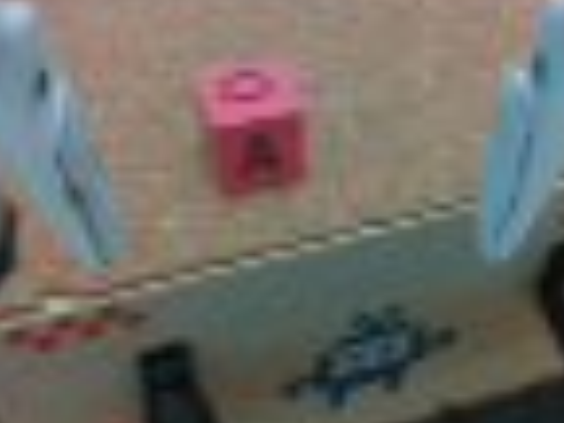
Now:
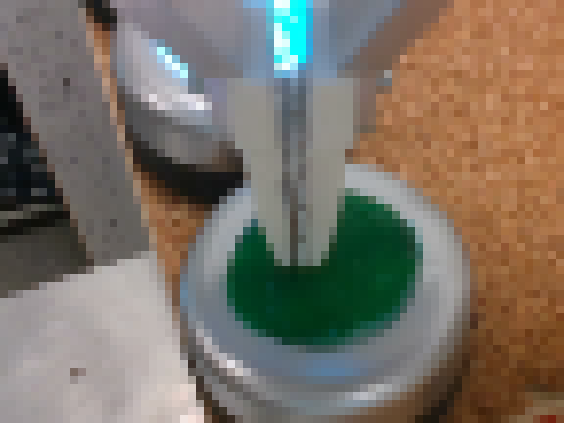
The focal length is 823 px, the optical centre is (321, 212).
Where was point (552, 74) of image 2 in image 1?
[155, 92]
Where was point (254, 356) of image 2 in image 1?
out of view
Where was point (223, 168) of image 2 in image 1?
out of view
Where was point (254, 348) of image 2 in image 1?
out of view
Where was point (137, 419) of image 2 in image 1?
out of view
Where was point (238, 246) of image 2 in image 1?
out of view
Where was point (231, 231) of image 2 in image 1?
out of view
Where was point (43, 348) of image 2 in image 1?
out of view
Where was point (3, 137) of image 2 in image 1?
out of view
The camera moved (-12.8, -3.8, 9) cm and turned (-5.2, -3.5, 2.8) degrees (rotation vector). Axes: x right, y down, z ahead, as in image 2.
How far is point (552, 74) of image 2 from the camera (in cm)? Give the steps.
Same point in image 1: (155, 92)
Lens distortion: small
Corrected for the turn = (155, 92) rotated by (5.2, 3.5, -2.8) degrees = (197, 23)
Parallax in x = 197 - 552 = -355 px
Pixels from centre = 197 - 321 = -124 px
Depth = (focal length * move right - pixels from centre * move ahead) / parallax = (823 * (-12.8) - (-124) * 9) / (-355) = (-10534.4 - (-1116)) / (-355) = -9418.4 / (-355) = 26.5 cm
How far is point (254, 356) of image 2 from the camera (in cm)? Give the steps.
Same point in image 1: out of view, so can't triangulate
Depth: about 17.3 cm
